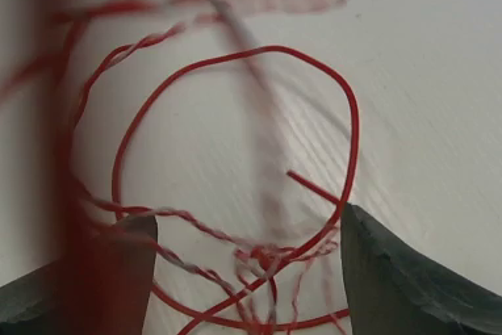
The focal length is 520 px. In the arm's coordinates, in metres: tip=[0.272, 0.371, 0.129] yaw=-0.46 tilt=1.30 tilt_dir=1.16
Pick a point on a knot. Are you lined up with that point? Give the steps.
Knot: at (260, 262)
Spot straight below the gripper: (292, 280)
Offset right in the picture: about -0.016 m
Offset up in the picture: about 0.009 m
Picture right, in the arm's axes = (cos(yaw), sin(yaw)) = (cos(-0.46), sin(-0.46)) = (0.896, -0.444)
Picture up, in the arm's axes = (-sin(yaw), cos(yaw)) = (0.444, 0.896)
Move = offset right * picture right + offset up * picture up = -0.016 * (0.896, -0.444) + 0.009 * (0.444, 0.896) = (-0.010, 0.015) m
Goal = tip + move = (0.272, 0.371) + (-0.010, 0.015) = (0.262, 0.386) m
Length of the move = sqrt((-0.010)^2 + 0.015^2) = 0.018 m
Lined up (within 0.02 m)? 0.018 < 0.02, so yes
